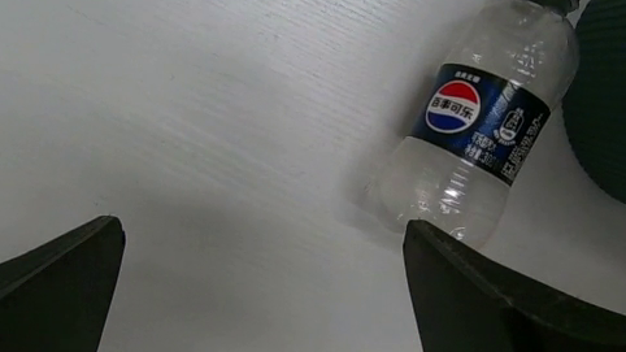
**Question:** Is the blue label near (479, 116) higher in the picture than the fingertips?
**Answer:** yes

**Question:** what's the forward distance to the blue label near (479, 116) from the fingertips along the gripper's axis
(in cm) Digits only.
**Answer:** 8.6

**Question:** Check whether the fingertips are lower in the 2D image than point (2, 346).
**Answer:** no

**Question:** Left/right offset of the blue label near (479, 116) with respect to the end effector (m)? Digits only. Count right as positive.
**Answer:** 0.097

